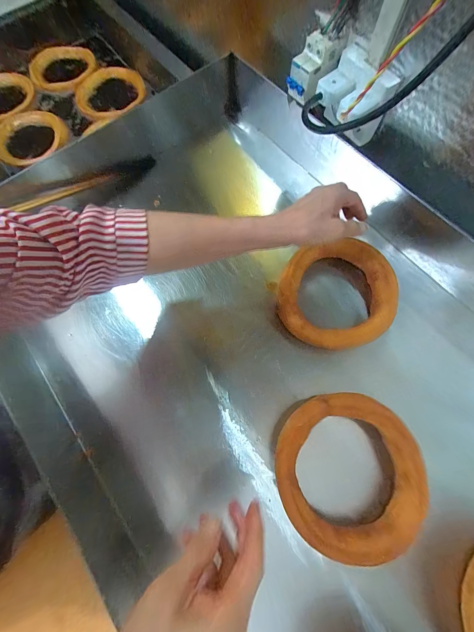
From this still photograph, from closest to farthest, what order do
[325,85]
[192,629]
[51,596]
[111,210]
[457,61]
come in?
[192,629] → [111,210] → [457,61] → [325,85] → [51,596]

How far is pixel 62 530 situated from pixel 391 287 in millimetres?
675

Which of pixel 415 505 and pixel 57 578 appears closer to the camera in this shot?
pixel 415 505

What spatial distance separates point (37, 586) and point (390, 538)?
536 mm

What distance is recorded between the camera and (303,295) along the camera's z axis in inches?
18.41

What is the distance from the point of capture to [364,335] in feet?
1.29

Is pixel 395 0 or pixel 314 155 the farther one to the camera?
pixel 314 155

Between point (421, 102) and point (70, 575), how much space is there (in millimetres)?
878

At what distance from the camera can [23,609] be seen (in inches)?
16.24

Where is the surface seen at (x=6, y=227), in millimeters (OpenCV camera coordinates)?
(-181, -69, 210)

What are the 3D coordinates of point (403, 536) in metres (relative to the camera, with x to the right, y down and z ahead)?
(0.189, 0.251, 0.304)

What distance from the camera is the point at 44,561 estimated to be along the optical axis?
0.44 meters

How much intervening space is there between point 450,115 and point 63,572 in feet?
2.88

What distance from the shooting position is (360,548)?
309 millimetres

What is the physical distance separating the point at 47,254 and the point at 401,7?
1.559 ft

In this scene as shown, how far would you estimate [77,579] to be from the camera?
0.44 metres

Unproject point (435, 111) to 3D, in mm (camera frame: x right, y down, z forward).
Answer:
(257, -265, 346)

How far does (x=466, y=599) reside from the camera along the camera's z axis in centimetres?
31.7

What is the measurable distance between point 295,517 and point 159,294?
0.37 metres

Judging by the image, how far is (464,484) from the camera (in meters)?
0.57

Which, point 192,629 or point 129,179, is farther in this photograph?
point 129,179

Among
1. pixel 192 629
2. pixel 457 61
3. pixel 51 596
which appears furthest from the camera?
pixel 51 596

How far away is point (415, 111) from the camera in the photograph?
361mm
